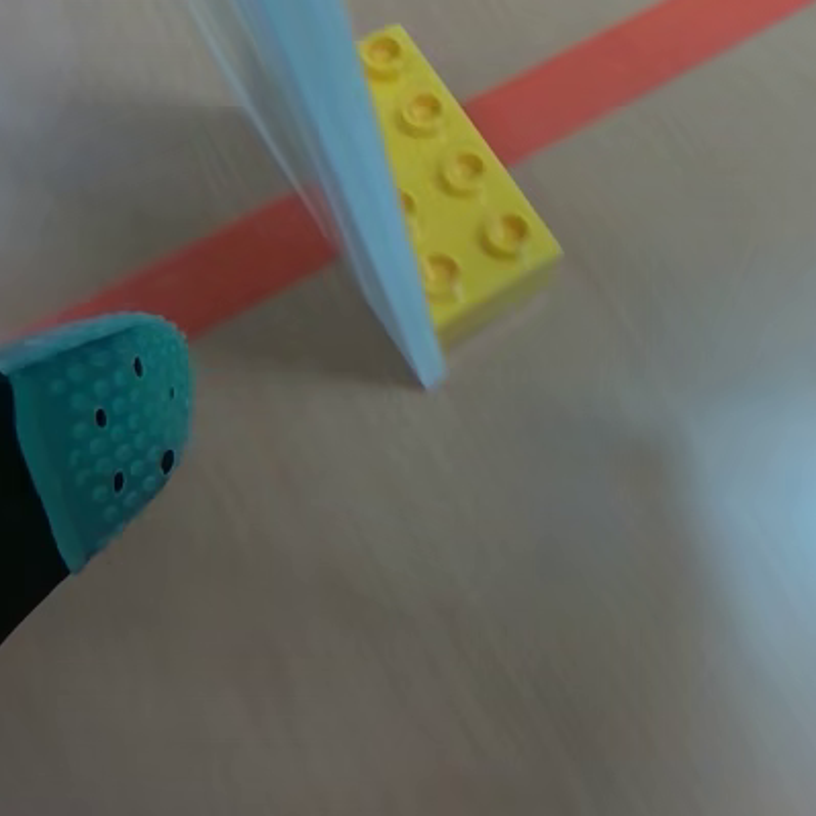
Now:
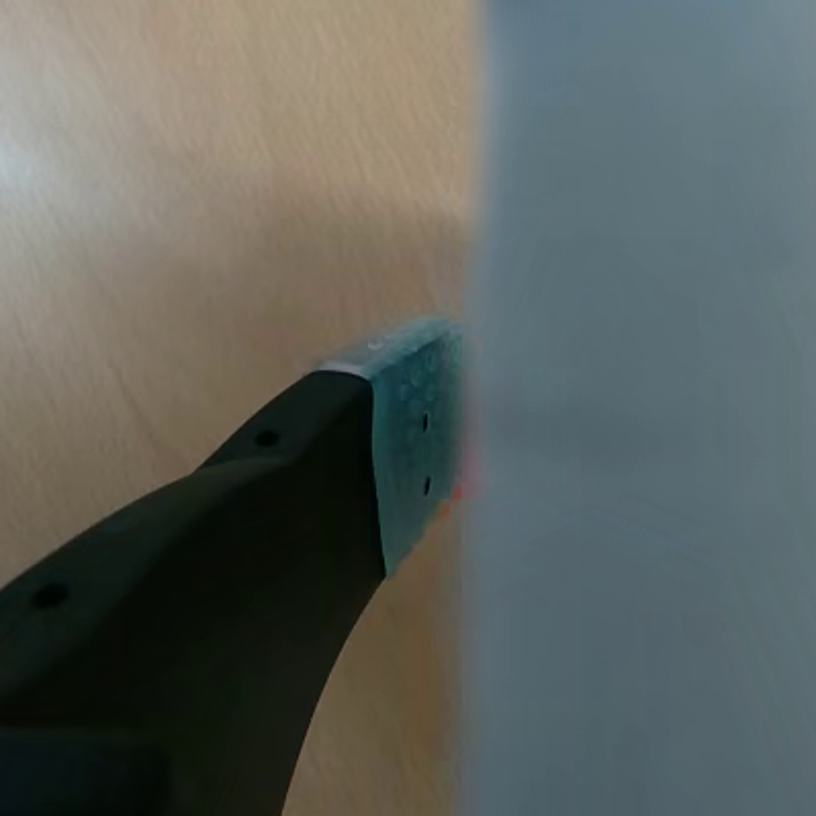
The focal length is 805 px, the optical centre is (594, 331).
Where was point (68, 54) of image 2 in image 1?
out of view
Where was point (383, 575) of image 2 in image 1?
on the gripper
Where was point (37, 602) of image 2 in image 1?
on the gripper
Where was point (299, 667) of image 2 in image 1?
on the gripper
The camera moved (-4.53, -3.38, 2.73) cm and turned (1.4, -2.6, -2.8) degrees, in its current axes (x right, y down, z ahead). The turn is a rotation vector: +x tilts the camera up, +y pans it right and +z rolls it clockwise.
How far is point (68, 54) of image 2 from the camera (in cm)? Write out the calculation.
In image 1: out of view, so can't triangulate
Estimated depth: about 17.5 cm
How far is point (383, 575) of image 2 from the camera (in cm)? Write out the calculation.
In image 1: it moves with the camera, so can't triangulate
Estimated depth: about 10.4 cm
